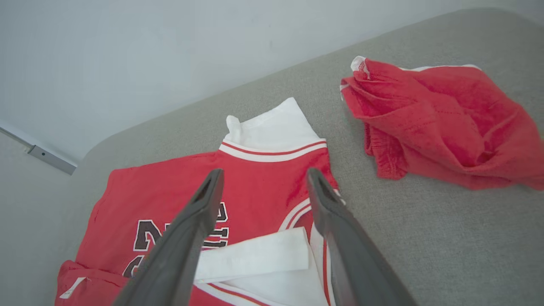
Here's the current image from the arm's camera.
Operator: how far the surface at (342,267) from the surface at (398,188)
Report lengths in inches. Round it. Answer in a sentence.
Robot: The actual distance between the surface at (342,267) and the surface at (398,188) is close to 7 in.
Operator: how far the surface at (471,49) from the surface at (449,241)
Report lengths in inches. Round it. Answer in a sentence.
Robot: The actual distance between the surface at (471,49) and the surface at (449,241) is close to 11 in.
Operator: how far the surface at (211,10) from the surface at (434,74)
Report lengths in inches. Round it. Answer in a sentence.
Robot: The actual distance between the surface at (211,10) and the surface at (434,74) is close to 19 in.
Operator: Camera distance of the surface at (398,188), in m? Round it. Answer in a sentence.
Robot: Along the camera's viewing axis, the surface at (398,188) is 0.21 m out.
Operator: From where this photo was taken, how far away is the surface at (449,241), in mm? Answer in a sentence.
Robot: From the lens, the surface at (449,241) is about 177 mm away.
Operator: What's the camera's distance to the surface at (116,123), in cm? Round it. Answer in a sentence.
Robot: From the lens, the surface at (116,123) is about 76 cm away.
